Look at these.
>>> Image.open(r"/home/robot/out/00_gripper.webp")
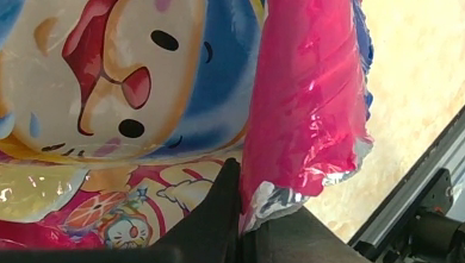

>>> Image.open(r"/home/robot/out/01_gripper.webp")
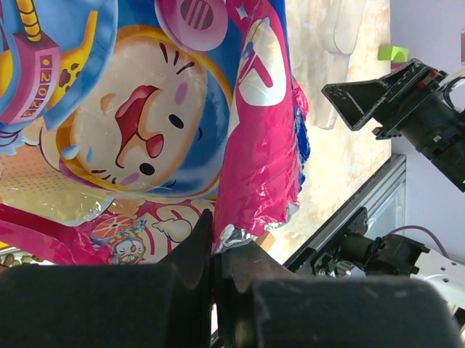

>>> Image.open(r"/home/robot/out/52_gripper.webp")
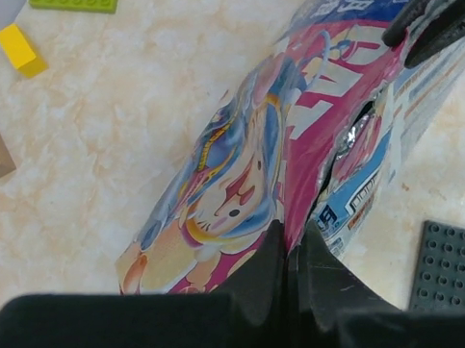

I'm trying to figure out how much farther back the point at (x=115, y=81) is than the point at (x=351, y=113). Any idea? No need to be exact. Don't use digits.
Thirty-six centimetres.
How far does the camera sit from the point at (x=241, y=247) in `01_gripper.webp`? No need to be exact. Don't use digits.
Nine centimetres.
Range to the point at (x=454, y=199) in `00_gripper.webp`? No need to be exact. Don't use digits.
Seventy-five centimetres.
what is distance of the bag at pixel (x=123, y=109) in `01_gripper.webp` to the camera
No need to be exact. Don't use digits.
Fifteen centimetres.
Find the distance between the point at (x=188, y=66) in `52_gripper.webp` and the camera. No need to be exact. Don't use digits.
Forty-seven centimetres.
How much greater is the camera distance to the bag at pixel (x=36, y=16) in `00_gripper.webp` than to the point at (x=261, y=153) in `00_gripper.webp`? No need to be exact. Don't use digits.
Five centimetres.
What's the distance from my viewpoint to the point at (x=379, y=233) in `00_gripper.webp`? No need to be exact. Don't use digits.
Sixty-two centimetres.
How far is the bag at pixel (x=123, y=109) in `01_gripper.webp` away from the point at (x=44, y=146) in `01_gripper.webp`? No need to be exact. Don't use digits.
Four centimetres.
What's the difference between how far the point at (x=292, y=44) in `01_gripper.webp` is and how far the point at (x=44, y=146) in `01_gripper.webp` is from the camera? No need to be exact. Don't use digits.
Thirty centimetres.
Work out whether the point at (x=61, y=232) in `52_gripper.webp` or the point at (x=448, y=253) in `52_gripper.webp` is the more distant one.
The point at (x=61, y=232) in `52_gripper.webp`.
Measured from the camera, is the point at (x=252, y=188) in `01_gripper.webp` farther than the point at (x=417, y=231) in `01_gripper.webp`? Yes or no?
No.
